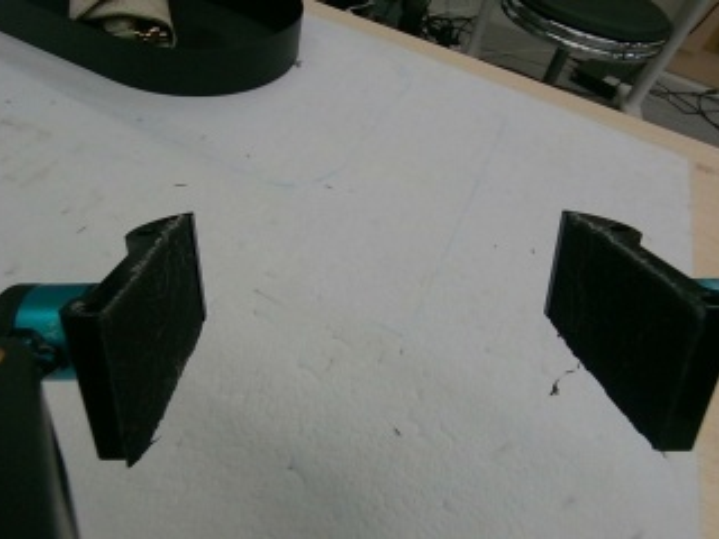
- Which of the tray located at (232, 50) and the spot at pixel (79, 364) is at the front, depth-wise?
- the spot at pixel (79, 364)
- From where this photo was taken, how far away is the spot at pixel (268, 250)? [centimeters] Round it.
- 22 centimeters
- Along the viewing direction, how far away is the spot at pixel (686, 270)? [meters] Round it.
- 0.27 meters
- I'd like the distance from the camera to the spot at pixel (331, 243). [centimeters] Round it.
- 23 centimeters
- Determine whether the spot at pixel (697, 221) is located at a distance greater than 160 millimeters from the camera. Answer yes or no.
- yes
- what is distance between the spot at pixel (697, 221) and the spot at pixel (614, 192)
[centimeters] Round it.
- 6 centimeters
